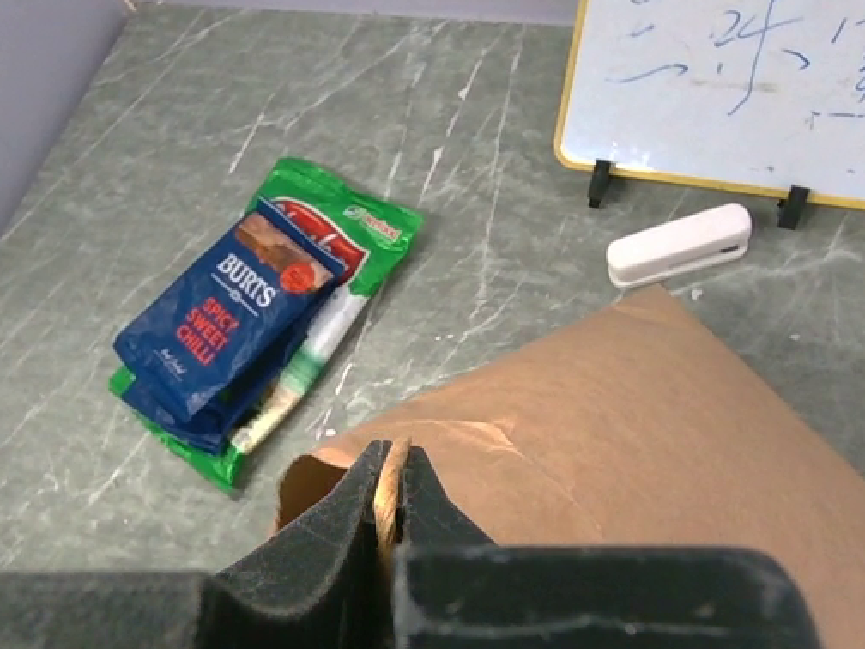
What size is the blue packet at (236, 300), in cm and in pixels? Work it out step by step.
Actual size: about 19.3 cm
Endpoints: (143, 386), (306, 237)
Size in the image = sqrt((306 - 143)^2 + (386 - 237)^2) = 221 px
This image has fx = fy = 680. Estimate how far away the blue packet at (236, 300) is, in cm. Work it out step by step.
Depth = focal length * actual size / size in the image = 680 * 19.3 / 221 = 59.4 cm
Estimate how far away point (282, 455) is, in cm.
58.0
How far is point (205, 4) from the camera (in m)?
0.83
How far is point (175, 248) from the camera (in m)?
0.70
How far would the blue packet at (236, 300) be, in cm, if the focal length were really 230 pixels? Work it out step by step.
Depth = focal length * actual size / size in the image = 230 * 19.3 / 221 = 20.1 cm
